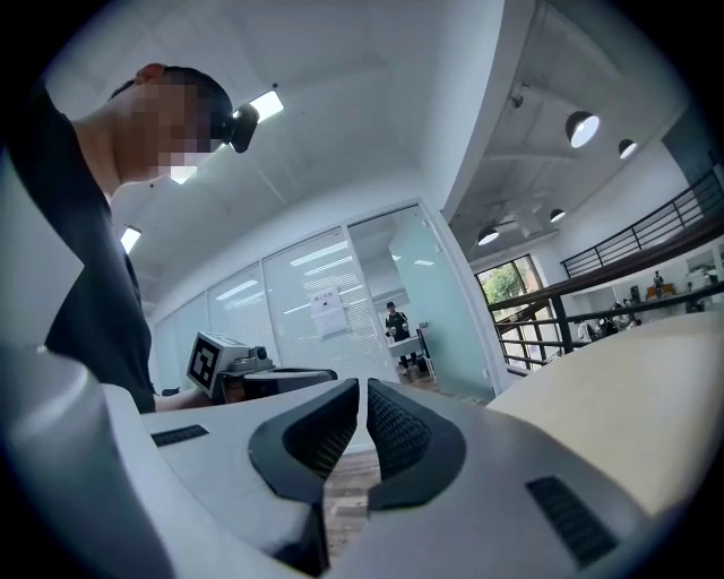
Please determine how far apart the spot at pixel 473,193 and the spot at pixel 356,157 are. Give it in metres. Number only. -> 2.92
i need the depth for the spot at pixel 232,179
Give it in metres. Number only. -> 1.72
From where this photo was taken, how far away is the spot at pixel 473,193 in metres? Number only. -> 3.19
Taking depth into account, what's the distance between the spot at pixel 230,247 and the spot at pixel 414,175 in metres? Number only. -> 2.59
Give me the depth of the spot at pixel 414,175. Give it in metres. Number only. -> 1.78
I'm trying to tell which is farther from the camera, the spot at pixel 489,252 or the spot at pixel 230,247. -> spot at pixel 489,252
